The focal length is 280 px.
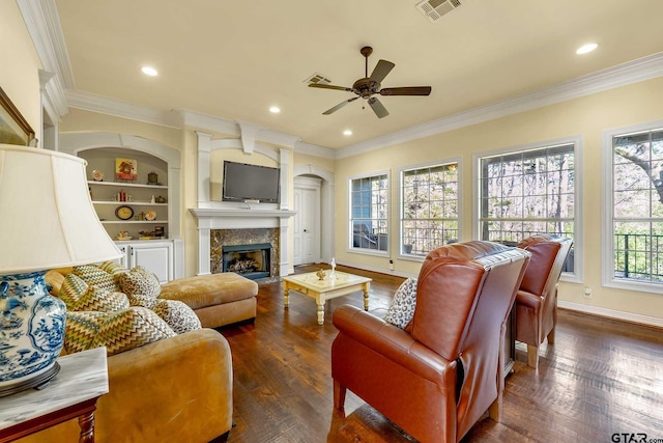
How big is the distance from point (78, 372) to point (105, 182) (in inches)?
173

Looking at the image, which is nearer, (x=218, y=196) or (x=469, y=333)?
(x=469, y=333)

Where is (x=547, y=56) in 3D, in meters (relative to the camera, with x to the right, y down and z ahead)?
(2.28, -1.74, 2.92)

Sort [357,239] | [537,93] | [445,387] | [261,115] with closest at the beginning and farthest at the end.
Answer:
[445,387] → [537,93] → [261,115] → [357,239]

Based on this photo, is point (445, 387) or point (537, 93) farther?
point (537, 93)

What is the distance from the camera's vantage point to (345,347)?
1.60m

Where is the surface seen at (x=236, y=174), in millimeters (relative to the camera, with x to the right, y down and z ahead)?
(-1641, -807, 4785)

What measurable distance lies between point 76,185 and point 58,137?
4.21m

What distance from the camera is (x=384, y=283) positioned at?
16.1 ft

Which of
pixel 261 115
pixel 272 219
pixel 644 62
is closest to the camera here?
pixel 644 62

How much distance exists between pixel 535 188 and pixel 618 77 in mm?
1469

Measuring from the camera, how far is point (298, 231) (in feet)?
22.5

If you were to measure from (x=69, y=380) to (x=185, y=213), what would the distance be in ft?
13.0

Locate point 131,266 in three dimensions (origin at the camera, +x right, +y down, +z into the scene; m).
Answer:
(-2.89, 0.64, 3.98)

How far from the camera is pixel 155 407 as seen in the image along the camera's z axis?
1221 millimetres

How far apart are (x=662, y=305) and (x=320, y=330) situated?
12.2ft

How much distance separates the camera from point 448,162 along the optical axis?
4777 mm

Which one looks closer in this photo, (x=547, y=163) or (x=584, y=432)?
(x=584, y=432)

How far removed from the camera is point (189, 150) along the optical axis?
14.7 ft

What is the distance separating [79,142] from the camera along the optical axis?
387 centimetres

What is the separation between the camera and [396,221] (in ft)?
18.5

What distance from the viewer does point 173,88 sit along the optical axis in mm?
3633

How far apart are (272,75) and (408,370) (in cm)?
333
